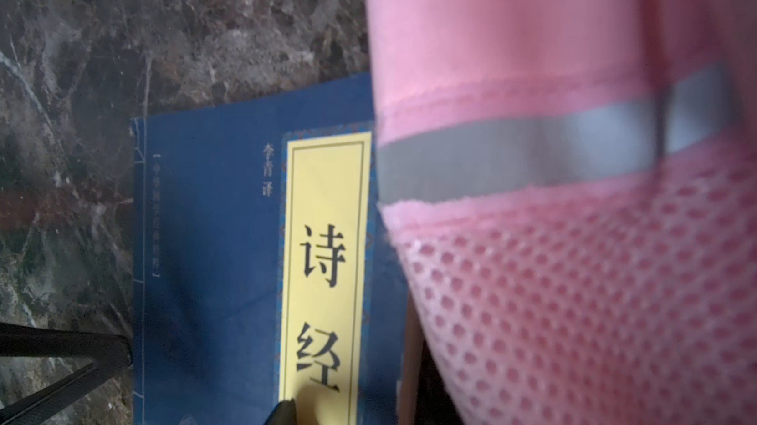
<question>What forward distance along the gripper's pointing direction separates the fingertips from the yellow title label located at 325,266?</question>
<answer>0.6 in from the fingertips.</answer>
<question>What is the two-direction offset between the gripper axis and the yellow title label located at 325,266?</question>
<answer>Go 0.3 in to the left and 1.6 in up.</answer>
